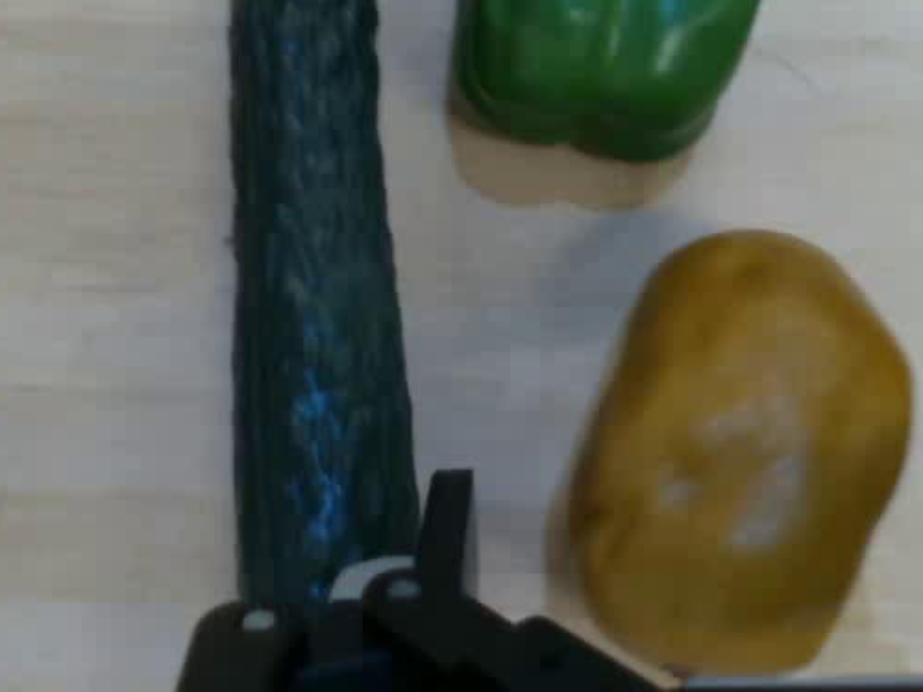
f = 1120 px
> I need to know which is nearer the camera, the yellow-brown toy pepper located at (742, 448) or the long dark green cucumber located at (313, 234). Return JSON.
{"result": "yellow-brown toy pepper"}
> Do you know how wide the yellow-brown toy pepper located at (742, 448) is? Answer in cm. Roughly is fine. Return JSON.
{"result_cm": 6}
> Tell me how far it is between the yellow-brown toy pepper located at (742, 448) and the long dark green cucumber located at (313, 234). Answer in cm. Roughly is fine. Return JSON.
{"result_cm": 10}
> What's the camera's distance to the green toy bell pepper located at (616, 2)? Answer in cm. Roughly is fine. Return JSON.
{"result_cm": 23}
